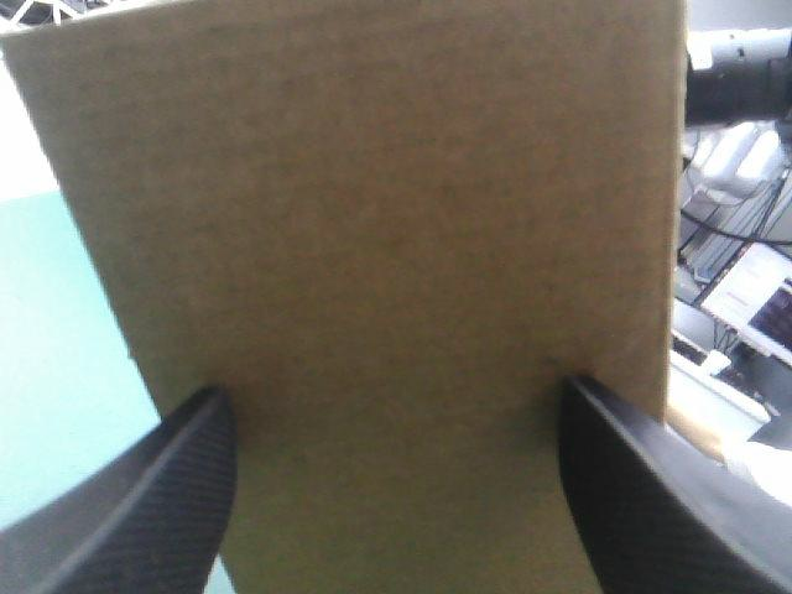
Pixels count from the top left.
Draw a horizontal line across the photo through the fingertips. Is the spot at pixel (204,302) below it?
No
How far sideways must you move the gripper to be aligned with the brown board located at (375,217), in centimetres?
0.4 cm to the left
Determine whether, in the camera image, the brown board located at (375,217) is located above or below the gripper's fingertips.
Above
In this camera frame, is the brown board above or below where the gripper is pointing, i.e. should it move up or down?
Up
